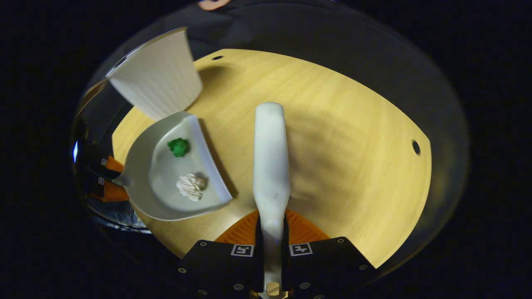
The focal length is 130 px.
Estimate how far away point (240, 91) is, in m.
0.270
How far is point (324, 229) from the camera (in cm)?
15.4
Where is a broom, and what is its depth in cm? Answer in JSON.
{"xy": [271, 158], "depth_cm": 11.3}
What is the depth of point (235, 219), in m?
0.167
